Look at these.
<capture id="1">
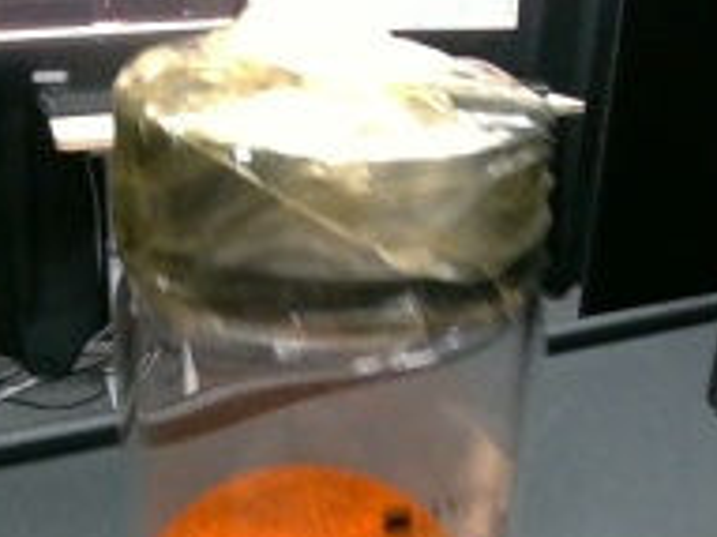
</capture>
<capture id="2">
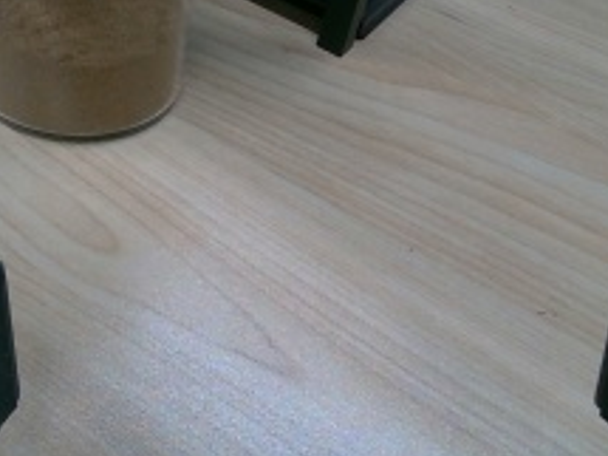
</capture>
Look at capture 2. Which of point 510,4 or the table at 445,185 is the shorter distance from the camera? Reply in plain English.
That would be the table at 445,185.
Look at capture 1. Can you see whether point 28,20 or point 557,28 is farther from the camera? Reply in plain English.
Point 557,28 is farther.
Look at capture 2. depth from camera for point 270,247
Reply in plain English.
The camera is 14 cm from point 270,247.
